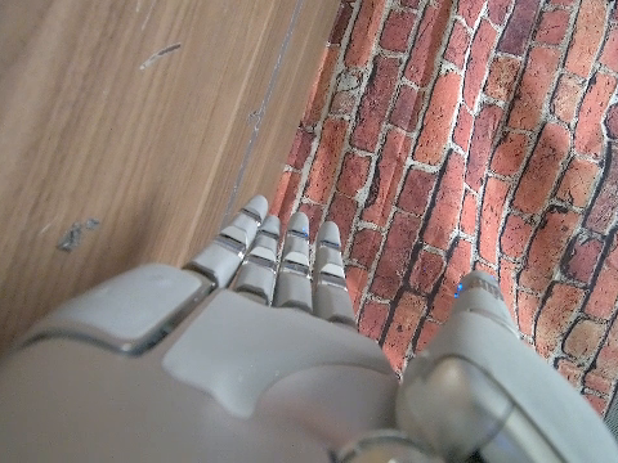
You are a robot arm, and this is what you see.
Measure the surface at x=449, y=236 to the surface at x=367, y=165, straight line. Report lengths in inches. 8.6 in.
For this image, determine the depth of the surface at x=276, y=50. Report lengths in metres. 0.355 m.
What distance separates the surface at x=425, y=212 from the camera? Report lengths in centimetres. 58.8 cm.
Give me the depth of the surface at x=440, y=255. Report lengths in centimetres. 58.4 cm.
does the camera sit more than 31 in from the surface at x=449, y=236 Nope.
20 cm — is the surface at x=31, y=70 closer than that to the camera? Yep.
